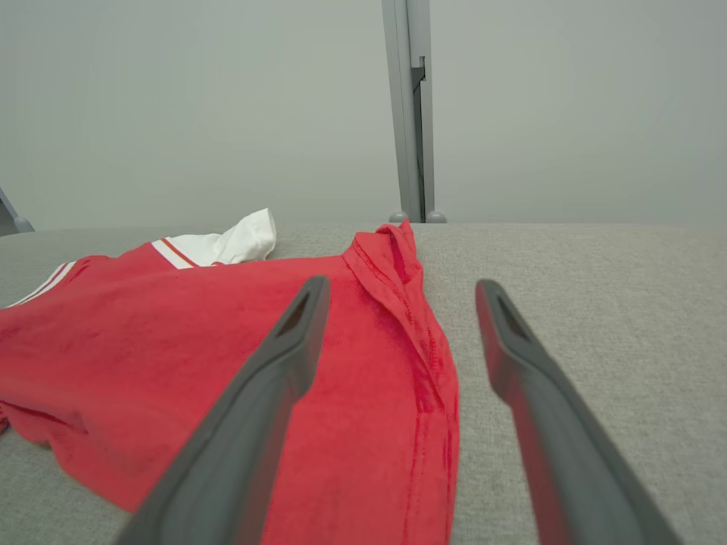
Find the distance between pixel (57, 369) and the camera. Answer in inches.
Maybe 9.4 inches.
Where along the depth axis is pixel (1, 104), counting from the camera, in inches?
Its depth is about 31.0 inches.
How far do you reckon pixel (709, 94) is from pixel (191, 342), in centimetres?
About 69.2 centimetres apart.
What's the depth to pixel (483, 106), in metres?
Around 0.548 metres.
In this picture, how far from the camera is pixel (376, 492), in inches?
Its depth is about 6.2 inches.
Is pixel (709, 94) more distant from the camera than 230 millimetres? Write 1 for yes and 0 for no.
1
